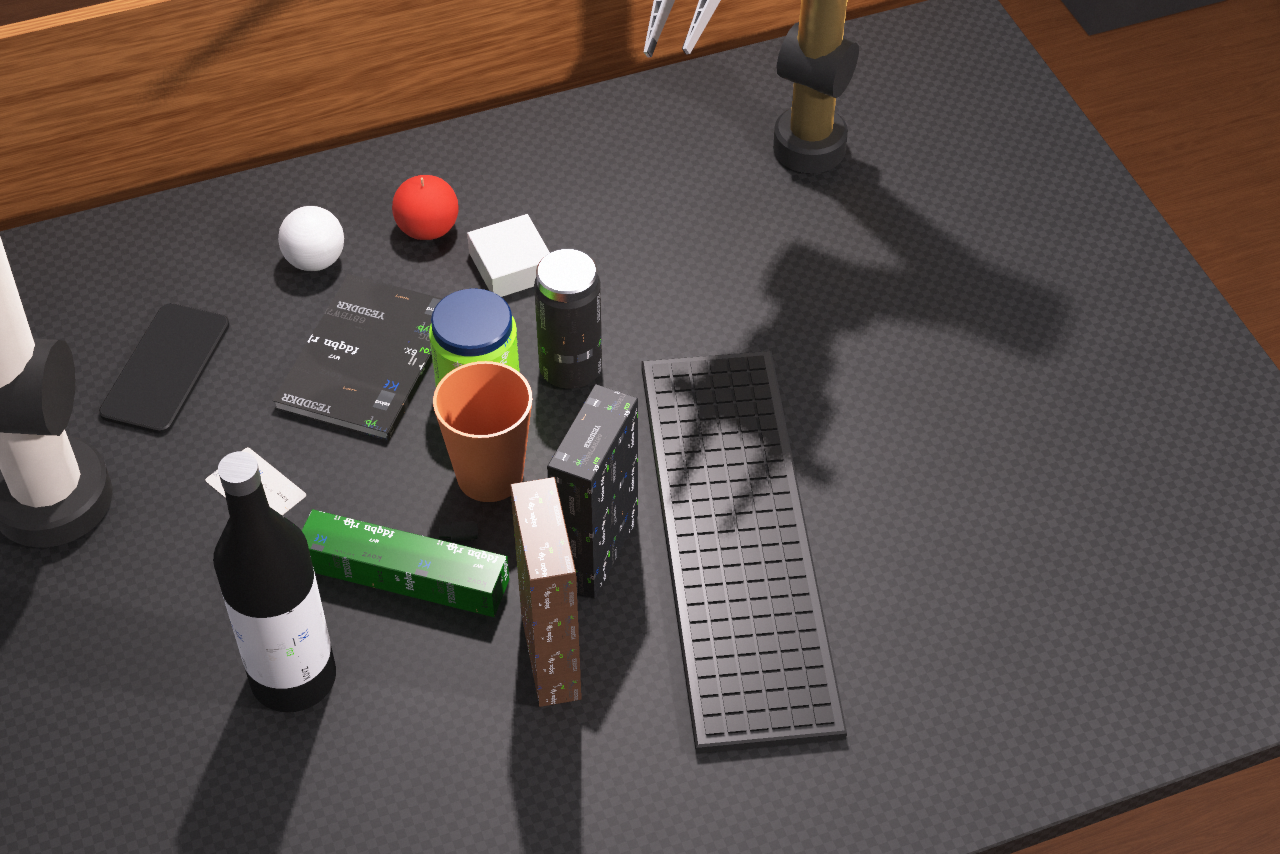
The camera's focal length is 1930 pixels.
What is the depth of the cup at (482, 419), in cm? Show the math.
Real span ≈ 13.3 cm
Endpoints: (482, 361), (482, 501)
Span in the image = 501 − 361 = 140 px
Depth = focal length × real span ÷ span in the image = 1930 × 13.3 ÷ 140 = 183.3 cm
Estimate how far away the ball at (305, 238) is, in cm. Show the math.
Real span ≈ 6.5 cm
Endpoints: (278, 238), (343, 238)
Span in the image = 343 − 278 = 65 px
Depth = focal length × real span ÷ span in the image = 1930 × 6.5 ÷ 65 = 193.0 cm
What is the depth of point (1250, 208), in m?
3.19
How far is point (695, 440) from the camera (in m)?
1.84
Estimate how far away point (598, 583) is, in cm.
174.4
